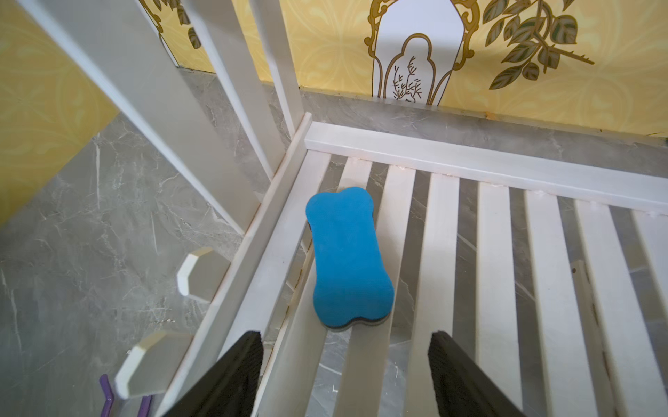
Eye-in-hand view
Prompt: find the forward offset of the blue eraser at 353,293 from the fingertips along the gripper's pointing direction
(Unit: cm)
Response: 2.4

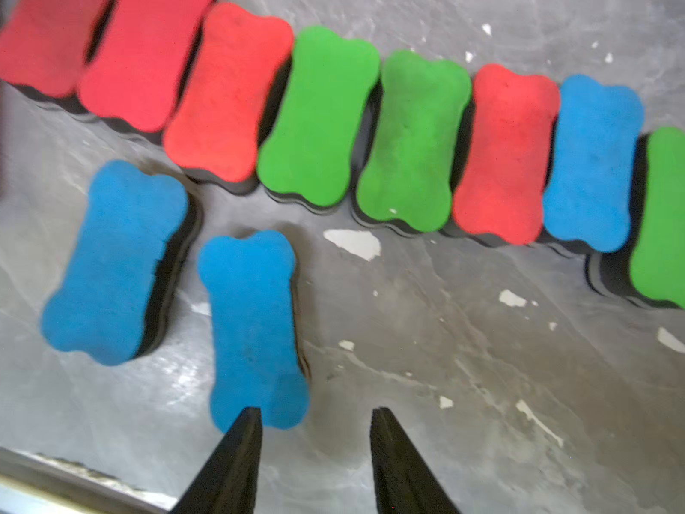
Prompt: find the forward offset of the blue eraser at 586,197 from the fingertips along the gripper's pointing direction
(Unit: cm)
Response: 5.8

